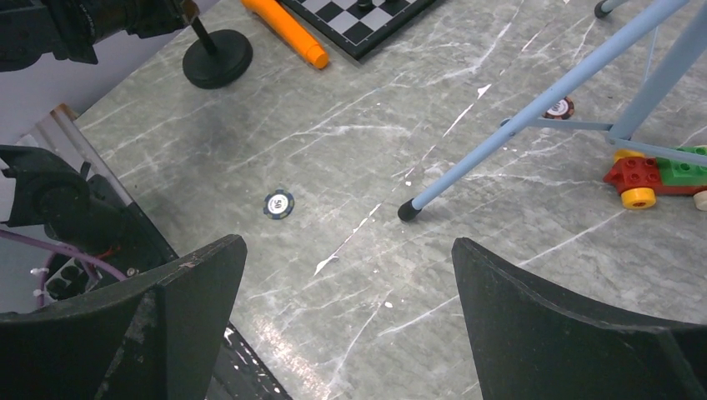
| forward reach from the gripper tips to the poker chip at (278, 207) | 0.199 meters |
| forward distance from fingertips along the approach axis to the small colourful toy car | 0.165 meters |
| gripper lateral delta to the small colourful toy car | 0.288 meters right |
